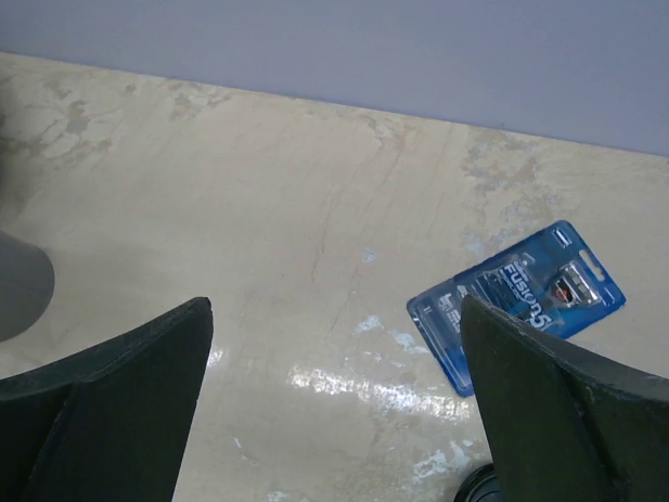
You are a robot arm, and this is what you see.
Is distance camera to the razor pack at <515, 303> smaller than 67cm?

yes

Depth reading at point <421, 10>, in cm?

37.2cm

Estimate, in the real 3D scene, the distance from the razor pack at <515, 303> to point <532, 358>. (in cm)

34.7cm

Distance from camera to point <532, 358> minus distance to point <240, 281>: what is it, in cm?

-33.9cm

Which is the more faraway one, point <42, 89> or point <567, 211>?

point <42, 89>

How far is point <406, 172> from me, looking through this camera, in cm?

47.1cm

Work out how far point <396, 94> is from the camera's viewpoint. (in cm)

47.6cm

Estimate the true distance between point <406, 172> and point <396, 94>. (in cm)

8.9cm

